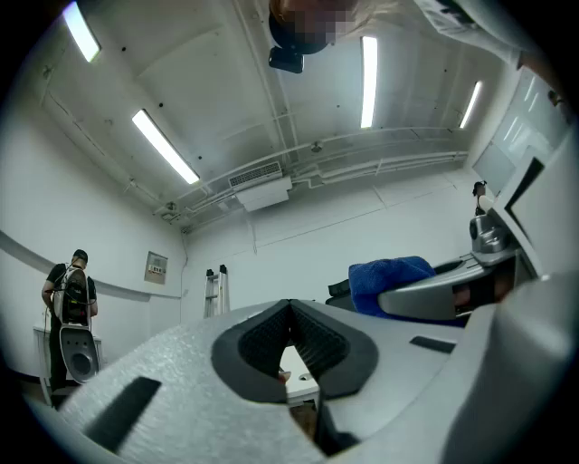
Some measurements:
The depth of the spot at (207,123) is 1.58 meters.
Between the spot at (192,266) and the spot at (223,299), the one closer to the camera is the spot at (223,299).
From the spot at (223,299) to the spot at (245,281) it is 0.55 meters.
The distance from the camera to the spot at (183,288) is 2.39 meters.
